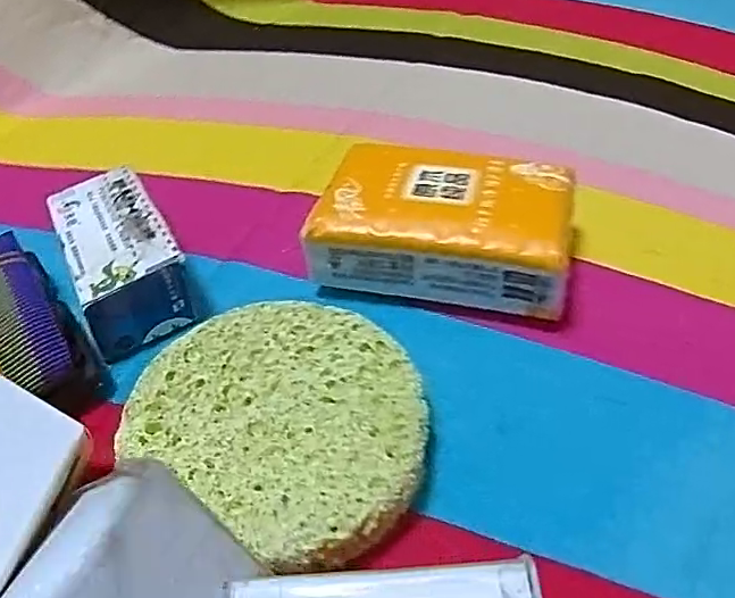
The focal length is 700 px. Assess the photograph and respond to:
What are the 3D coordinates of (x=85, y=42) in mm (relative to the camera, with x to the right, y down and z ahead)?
(-163, -161, 375)

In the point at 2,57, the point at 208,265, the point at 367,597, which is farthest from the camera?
the point at 2,57

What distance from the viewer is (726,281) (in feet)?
0.693

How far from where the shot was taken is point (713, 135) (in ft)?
0.930

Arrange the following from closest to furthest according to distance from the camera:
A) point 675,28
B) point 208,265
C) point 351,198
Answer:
point 351,198
point 208,265
point 675,28

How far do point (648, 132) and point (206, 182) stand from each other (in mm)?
185

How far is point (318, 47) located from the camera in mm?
368

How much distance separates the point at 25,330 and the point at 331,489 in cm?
9.9

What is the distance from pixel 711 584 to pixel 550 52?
29.0 cm

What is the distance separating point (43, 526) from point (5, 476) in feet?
0.043

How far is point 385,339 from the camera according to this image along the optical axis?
0.177 m

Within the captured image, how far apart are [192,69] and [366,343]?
0.820 feet

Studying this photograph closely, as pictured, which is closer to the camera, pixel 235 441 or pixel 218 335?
pixel 235 441

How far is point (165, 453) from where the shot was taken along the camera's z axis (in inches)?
6.20

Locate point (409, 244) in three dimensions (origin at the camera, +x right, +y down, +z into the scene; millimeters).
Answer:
(11, -15, 191)

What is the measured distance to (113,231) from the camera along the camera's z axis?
211 millimetres

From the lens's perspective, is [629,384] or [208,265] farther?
[208,265]

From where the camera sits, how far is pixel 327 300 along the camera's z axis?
0.212 metres

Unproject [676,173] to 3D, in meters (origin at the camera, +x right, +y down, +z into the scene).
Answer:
(0.121, -0.056, 0.259)

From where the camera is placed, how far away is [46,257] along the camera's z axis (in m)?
0.247

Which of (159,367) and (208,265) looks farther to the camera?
(208,265)

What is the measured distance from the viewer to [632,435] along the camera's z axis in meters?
0.169

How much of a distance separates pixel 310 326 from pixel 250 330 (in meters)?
0.016
